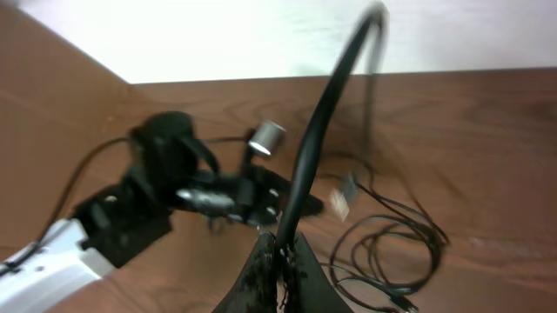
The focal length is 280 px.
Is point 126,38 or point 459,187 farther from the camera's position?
point 126,38

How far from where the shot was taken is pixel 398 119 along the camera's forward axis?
54.2 centimetres

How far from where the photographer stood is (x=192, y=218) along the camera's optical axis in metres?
0.667

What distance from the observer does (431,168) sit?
484 mm

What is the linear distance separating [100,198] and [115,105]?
2.723 ft

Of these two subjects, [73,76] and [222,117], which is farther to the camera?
[73,76]

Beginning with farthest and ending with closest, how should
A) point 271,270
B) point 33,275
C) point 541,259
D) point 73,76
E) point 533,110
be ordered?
point 73,76 > point 533,110 > point 541,259 > point 33,275 > point 271,270

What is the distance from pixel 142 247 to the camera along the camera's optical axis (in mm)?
306

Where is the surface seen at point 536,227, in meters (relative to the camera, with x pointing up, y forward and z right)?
(-0.102, 0.395, 0.368)

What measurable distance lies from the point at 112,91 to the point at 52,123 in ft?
0.696

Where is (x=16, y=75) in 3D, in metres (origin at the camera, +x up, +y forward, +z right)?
(0.223, 0.779, -0.720)

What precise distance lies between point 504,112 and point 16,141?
1.167m

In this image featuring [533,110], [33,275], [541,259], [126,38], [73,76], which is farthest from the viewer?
[73,76]

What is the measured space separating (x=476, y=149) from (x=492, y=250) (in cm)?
16.0

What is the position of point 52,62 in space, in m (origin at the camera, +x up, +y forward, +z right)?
(0.279, 0.839, -0.670)

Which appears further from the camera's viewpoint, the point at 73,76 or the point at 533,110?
the point at 73,76

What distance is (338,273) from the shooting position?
485mm

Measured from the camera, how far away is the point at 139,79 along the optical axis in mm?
971

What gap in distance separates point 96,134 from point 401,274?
39.85 inches

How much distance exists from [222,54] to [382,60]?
1.220 ft

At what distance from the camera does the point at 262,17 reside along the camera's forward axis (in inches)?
21.31

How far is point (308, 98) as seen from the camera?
65.3cm

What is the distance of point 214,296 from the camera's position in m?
0.567
